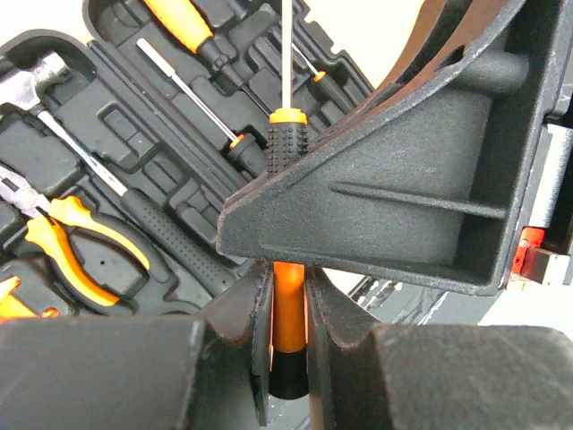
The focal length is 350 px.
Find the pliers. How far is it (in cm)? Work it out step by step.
Position in the image: (47, 233)
Endpoints: (56, 272), (119, 220)
Size in pixels = √((119 - 56)² + (272 - 220)²) = 82 px
Physical size ≈ 5.2 cm
Depth = focal length · physical size / size in pixels = 350 · 5.2 / 82 = 22.2 cm
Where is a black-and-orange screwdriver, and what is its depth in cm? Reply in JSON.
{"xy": [287, 145], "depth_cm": 10.3}
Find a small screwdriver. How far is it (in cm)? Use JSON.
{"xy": [245, 151], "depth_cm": 26.9}
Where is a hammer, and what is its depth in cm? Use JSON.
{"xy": [22, 87], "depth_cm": 23.2}
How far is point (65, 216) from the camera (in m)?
0.234
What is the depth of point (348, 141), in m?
0.094
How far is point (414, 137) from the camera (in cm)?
9.9
